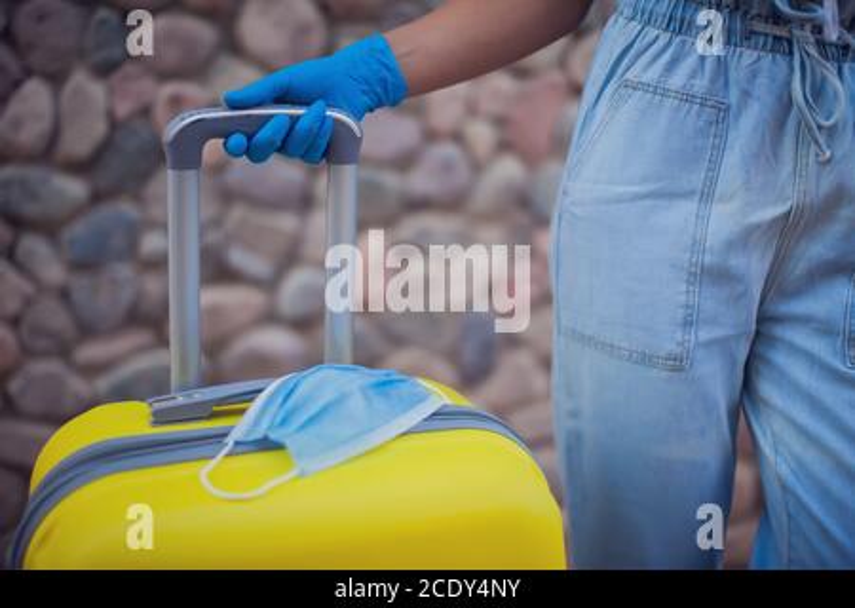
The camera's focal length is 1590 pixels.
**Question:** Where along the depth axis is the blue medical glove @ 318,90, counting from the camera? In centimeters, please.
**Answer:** 138.2 centimeters

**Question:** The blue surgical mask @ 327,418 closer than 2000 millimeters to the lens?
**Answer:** yes

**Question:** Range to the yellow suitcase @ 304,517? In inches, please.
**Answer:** 44.2 inches

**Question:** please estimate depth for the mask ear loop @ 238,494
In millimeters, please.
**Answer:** 1123 millimeters

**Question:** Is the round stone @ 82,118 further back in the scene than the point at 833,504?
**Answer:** yes

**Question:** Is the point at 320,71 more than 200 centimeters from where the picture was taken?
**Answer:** no

